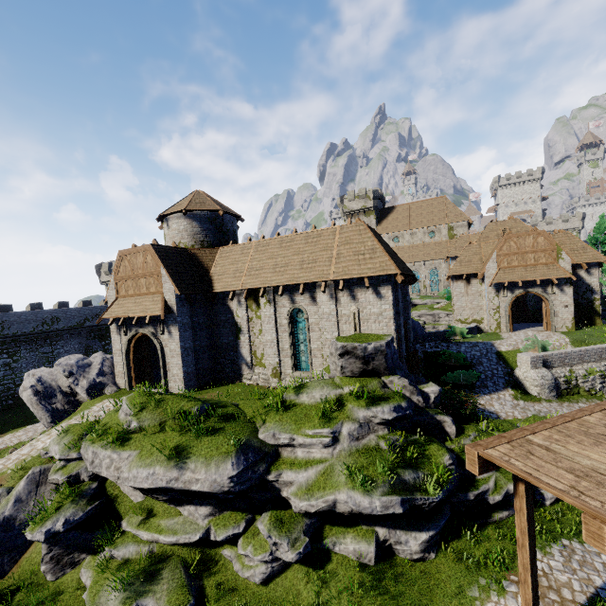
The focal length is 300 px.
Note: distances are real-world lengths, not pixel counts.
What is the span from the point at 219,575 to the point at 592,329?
33.5 metres

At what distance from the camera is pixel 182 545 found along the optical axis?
10.6 m

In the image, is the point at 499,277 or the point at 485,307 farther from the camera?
the point at 485,307

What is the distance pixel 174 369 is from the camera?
59.5 feet

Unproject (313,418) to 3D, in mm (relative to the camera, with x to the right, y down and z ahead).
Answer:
(408, 4346, 11352)

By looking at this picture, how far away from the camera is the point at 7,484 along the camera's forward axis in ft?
43.8

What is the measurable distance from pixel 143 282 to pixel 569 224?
9354 centimetres

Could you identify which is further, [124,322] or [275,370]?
[124,322]

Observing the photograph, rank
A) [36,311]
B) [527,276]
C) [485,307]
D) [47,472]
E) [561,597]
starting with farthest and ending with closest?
[36,311] > [485,307] > [527,276] > [47,472] > [561,597]

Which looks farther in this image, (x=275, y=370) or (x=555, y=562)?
(x=275, y=370)

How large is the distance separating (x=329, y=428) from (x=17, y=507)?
12.5 meters

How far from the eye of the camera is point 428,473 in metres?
10.6

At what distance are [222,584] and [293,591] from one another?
2396 millimetres

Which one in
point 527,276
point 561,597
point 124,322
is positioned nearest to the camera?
point 561,597

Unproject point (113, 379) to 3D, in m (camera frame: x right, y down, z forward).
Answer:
(-13.01, 5.22, 20.77)

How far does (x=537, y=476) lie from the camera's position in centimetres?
554

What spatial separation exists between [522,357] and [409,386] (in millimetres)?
12212

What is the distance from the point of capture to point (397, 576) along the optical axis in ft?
31.5

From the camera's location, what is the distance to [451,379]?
20.3 metres

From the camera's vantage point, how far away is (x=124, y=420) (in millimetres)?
12281

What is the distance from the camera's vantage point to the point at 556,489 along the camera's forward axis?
5.12m

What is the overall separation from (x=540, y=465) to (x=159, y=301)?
59.3 feet

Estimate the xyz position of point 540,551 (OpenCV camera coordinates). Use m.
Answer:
(8.01, 8.40, 10.23)
